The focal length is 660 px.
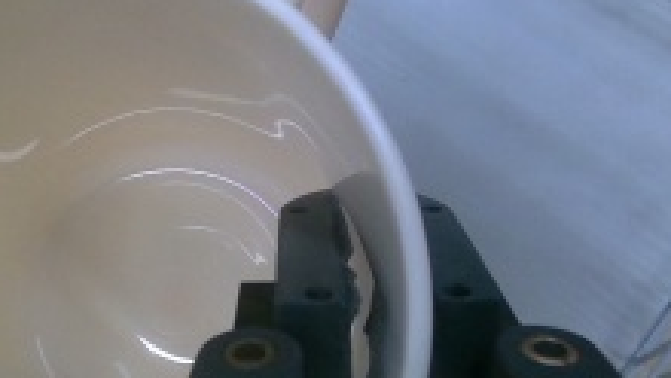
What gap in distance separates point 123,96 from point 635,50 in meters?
0.179

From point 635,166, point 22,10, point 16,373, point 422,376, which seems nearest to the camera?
point 422,376

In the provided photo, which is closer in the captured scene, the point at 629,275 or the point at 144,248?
the point at 144,248

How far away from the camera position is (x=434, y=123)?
0.707 ft

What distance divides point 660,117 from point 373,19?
0.330 ft

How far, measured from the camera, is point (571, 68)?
0.231 m

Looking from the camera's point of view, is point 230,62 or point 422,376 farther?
point 230,62

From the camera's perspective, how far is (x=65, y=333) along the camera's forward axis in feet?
0.533

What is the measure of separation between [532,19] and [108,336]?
0.584 ft

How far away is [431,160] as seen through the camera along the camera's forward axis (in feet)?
0.685

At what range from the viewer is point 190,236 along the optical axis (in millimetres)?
170

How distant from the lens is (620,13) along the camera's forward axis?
24.5cm

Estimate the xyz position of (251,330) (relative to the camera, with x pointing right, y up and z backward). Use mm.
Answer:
(-10, -16, -75)

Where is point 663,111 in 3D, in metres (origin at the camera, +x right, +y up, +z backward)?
(0.108, 0.025, -0.224)

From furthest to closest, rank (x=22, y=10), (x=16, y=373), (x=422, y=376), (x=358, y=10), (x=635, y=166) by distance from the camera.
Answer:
1. (x=358, y=10)
2. (x=635, y=166)
3. (x=16, y=373)
4. (x=22, y=10)
5. (x=422, y=376)

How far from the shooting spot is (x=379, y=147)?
0.086 metres

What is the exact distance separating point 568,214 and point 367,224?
0.415 feet

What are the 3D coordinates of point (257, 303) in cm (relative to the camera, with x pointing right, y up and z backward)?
(-1.1, -1.5, -8.8)

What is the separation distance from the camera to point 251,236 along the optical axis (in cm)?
16.9

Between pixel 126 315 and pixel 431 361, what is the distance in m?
0.108

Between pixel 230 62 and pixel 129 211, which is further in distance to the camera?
pixel 129 211

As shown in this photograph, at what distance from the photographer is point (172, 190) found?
17.0 centimetres

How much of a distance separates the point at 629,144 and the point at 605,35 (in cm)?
4.6
